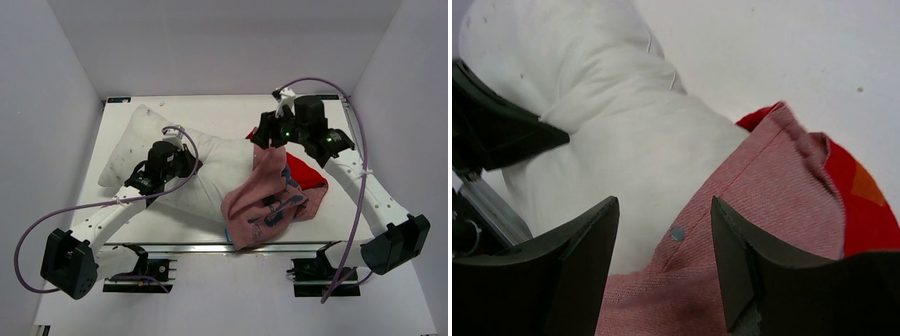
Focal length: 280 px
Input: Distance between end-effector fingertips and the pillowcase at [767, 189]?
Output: Measured from the fingertips, the pillowcase at [767, 189] is 9.5 centimetres away.
